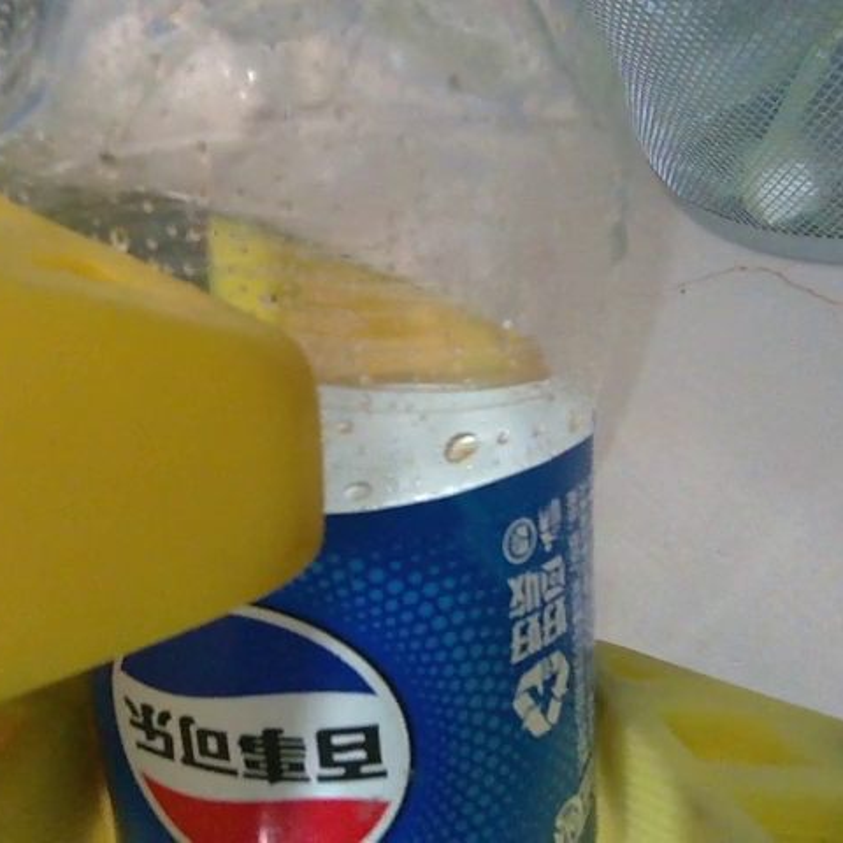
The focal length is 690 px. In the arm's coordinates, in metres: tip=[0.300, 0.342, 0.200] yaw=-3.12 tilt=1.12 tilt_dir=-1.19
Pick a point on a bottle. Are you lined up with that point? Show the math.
Bottle: at (413, 641)
Going straight down, the gripper lands at: (674, 765)
Offset right in the picture ≈ 0.026 m (as if seen from straight overhead; perspective puts the point's pixel left of the landing spot)
Offset up in the picture ≈ -0.005 m (as if seen from straight overhead; perspective puts the point's pixel above the landing spot)
Picture right, in the arm's axes = (cos(yaw), sin(yaw)) = (cos(-3.12), sin(-3.12)) = (-1.000, -0.022)
Picture up, in the arm's axes = (-sin(yaw), cos(yaw)) = (0.022, -1.000)
Move = offset right × picture right + offset up × picture up = 0.026 × (-1.000, -0.022) + (-0.005) × (0.022, -1.000) = (-0.026, 0.004) m
Goal = tip + move = (0.300, 0.342) + (-0.026, 0.004) = (0.274, 0.346) m
Length of the move = √((-0.026)² + 0.004²) = 0.026 m
Lined up (within 0.02 m)? 0.026 ≥ 0.02, so no
